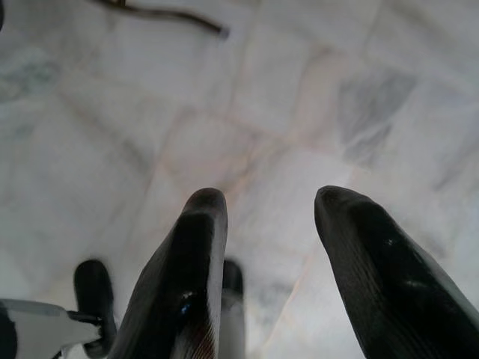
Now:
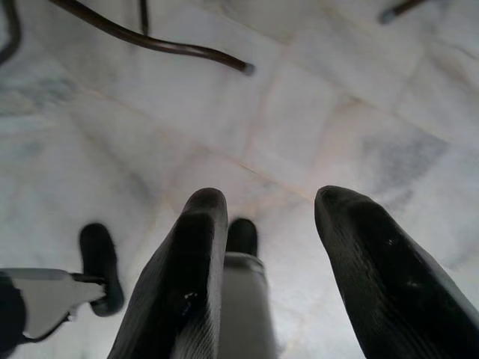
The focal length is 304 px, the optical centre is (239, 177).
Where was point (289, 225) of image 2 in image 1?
[279, 171]
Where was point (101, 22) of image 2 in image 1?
out of view
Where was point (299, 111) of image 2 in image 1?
[275, 65]
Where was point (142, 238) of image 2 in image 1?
[141, 201]
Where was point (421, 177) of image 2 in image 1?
[397, 112]
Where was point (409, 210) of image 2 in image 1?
[389, 144]
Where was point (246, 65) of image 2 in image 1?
[221, 28]
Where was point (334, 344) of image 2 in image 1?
hidden
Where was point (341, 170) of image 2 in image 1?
[322, 114]
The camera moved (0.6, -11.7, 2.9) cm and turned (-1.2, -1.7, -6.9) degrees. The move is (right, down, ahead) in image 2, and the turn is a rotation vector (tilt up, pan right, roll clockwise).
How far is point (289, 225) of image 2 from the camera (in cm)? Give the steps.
In image 1: (279, 171)
Lens distortion: small
Corrected for the turn = (279, 171) rotated by (1.2, 1.7, 6.9) degrees = (289, 170)
Disparity in y = 170 − 225 = -55 px
Pixels from centre = 170 − 177 = -7 px
Depth = (focal length × move down − pixels from centre × move ahead) / disparity = (304 × (-11.7) − (-7) × 2.9) / (-55) = (-3556.8 − (-20.3)) / (-55) = -3536.5 / (-55) = 64.3 cm
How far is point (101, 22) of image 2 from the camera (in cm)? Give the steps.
In image 1: out of view, so can't triangulate
Estimated depth ≈ 49.2 cm
